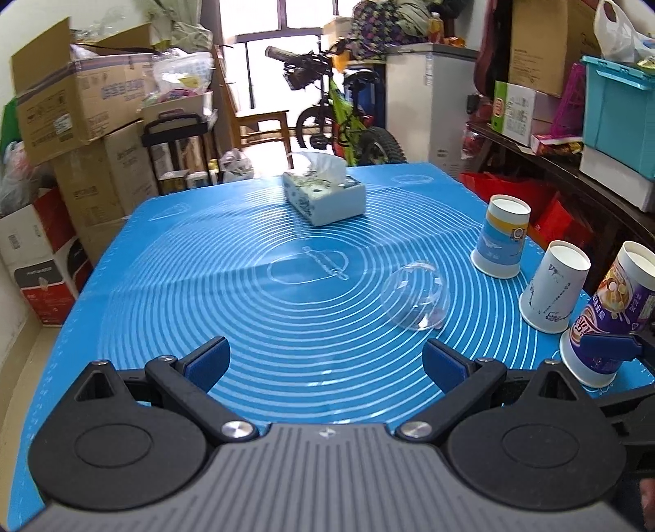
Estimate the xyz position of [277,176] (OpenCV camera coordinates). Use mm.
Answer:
(-111, -196, 627)

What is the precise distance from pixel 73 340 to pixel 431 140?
152.9cm

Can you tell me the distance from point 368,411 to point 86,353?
1.007 feet

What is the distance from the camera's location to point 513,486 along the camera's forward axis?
3.7 cm

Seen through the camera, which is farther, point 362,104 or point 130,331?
point 362,104

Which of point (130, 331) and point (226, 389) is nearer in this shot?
point (226, 389)

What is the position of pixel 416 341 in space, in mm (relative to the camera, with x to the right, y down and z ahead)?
(80, 68, 267)

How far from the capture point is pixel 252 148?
2.286 m

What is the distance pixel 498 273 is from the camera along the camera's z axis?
1.074 feet

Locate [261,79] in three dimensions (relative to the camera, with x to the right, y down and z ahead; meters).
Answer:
(-0.657, -1.842, 2.528)

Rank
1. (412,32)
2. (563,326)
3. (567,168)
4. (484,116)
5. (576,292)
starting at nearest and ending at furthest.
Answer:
(576,292) < (563,326) < (567,168) < (484,116) < (412,32)

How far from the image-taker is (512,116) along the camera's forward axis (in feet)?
2.823

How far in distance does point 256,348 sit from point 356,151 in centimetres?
89.9

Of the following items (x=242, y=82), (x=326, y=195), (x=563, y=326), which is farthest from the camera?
(x=242, y=82)

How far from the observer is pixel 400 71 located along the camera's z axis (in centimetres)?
144.9

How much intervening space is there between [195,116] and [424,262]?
71.8 cm

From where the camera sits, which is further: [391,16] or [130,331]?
[391,16]

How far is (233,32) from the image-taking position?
2018 millimetres

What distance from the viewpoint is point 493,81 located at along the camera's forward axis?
0.978 meters

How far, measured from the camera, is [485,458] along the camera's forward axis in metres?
0.046

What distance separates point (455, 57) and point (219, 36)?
1.639m

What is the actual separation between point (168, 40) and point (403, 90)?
1.402 m

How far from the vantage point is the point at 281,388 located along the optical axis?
235 millimetres
